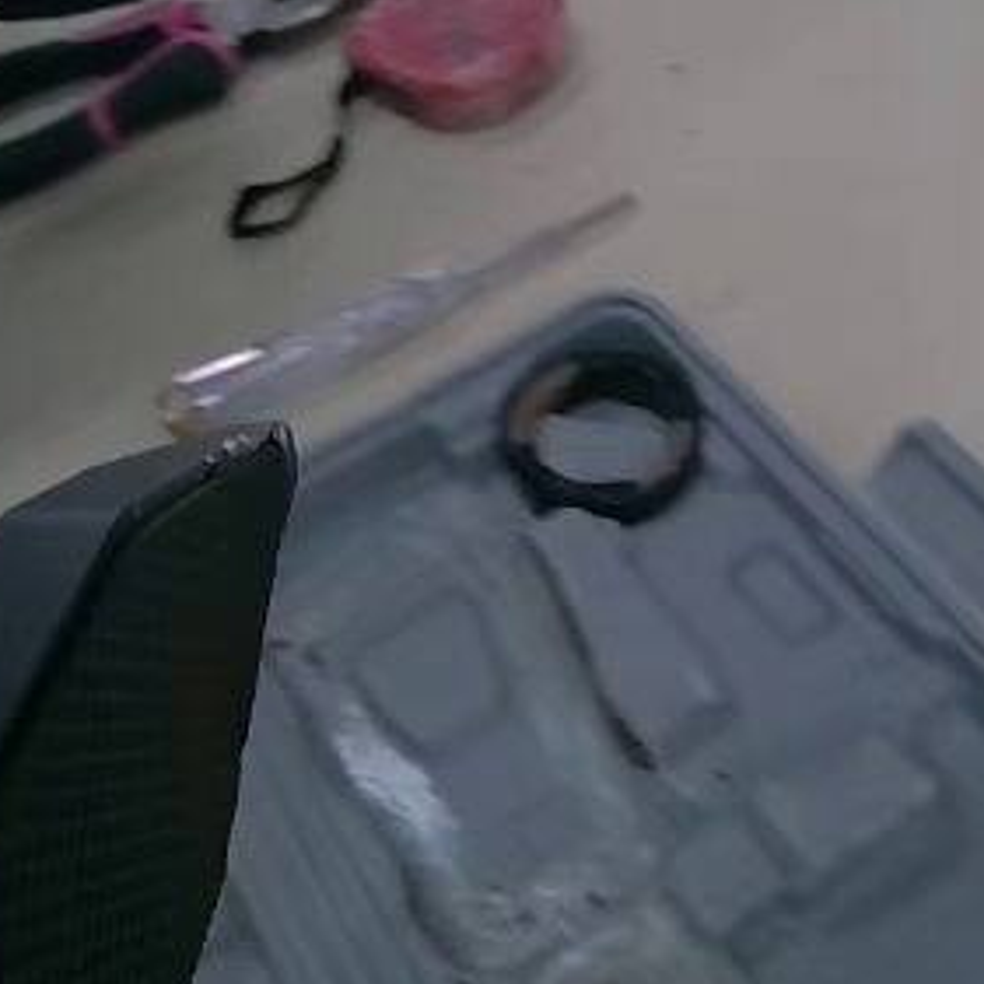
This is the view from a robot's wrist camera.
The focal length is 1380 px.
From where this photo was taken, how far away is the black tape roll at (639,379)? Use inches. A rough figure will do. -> 12 in
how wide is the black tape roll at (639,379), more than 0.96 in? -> Yes
